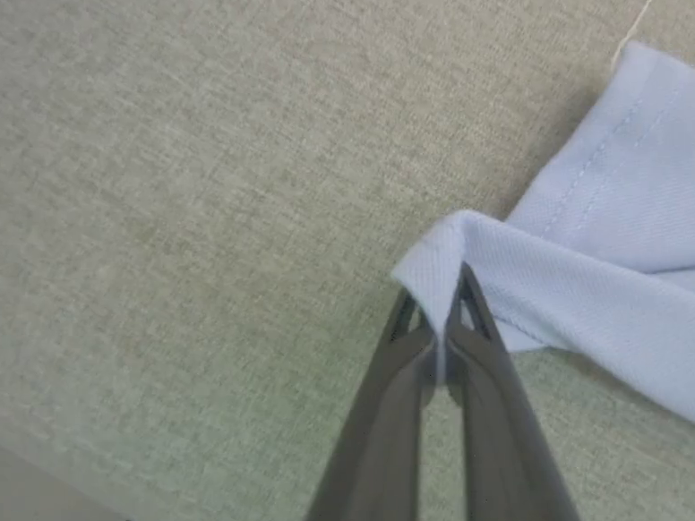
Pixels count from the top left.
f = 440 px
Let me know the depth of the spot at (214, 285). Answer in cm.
12.1 cm.
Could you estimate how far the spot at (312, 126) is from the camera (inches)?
That's 4.9 in.
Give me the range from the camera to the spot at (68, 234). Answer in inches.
4.8 in from the camera.
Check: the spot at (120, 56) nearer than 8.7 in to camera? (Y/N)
Y
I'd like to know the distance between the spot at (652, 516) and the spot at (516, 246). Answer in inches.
Close to 3.6 in.
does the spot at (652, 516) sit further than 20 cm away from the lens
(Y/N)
N
